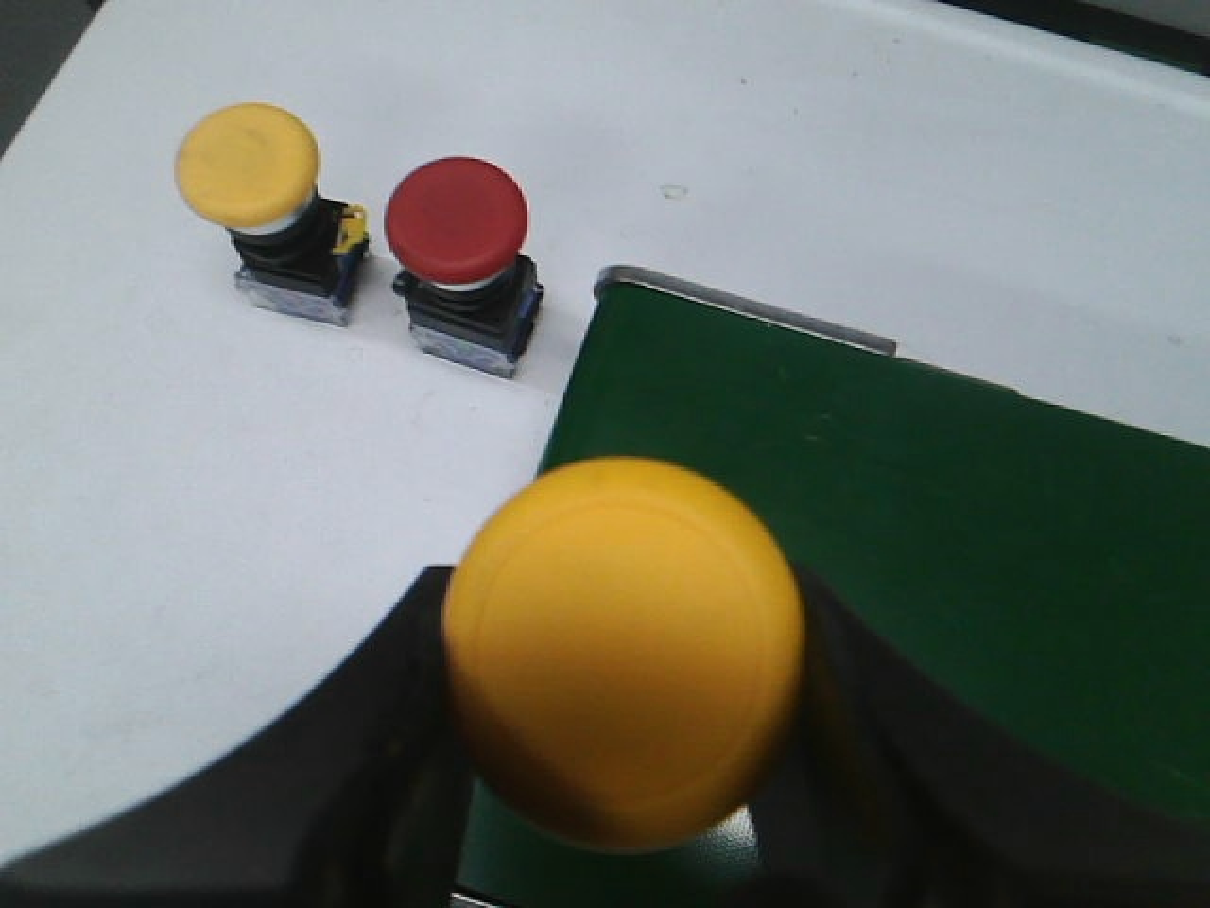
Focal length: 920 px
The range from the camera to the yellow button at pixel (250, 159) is 25.2cm.
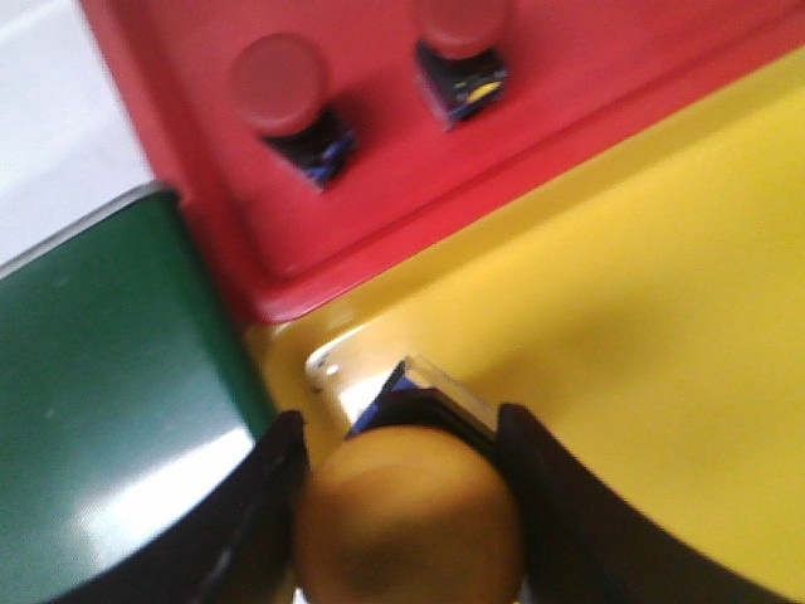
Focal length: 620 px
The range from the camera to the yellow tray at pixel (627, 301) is 29.1cm.
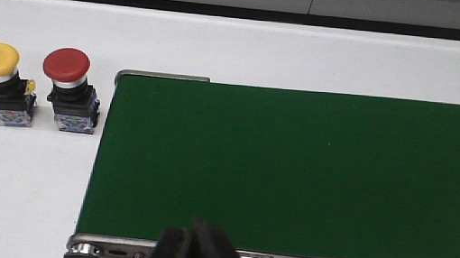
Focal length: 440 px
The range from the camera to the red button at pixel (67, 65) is 36.9cm.
